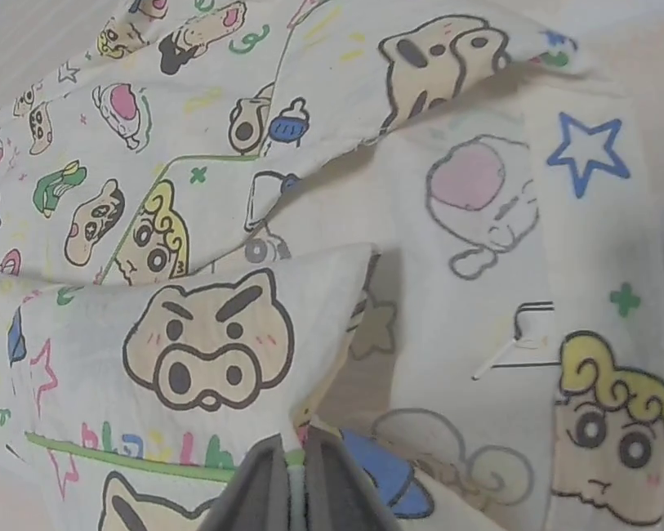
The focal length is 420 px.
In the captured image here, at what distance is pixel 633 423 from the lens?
3.64 inches

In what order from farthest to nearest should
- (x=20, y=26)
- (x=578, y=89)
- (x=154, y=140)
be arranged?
(x=20, y=26)
(x=154, y=140)
(x=578, y=89)

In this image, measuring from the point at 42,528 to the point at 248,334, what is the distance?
0.18 meters

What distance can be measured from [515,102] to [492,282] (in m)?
0.06

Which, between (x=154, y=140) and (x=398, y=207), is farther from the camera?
(x=154, y=140)

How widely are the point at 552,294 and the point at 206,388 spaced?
0.09 m

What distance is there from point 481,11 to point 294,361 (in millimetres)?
113

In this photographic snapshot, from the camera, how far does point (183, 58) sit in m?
0.21

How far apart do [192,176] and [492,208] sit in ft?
0.37

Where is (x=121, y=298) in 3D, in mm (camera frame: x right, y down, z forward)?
(-68, 12, 126)

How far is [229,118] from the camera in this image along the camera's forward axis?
16.5 cm

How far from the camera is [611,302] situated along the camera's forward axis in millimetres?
101

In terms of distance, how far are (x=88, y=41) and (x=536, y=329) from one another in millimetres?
390

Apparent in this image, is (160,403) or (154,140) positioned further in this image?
(154,140)

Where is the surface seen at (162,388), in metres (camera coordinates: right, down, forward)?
(-0.044, 0.033, 0.104)

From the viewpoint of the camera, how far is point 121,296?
12.9cm

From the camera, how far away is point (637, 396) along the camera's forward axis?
0.307 feet

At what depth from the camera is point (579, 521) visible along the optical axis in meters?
0.09

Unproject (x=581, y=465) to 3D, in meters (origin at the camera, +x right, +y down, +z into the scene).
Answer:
(0.063, 0.050, 0.094)

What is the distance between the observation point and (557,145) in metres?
0.12

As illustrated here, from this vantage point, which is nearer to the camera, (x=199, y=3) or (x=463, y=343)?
(x=463, y=343)

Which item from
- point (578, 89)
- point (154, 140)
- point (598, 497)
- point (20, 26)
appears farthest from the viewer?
point (20, 26)

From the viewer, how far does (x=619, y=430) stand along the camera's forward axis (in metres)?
0.09
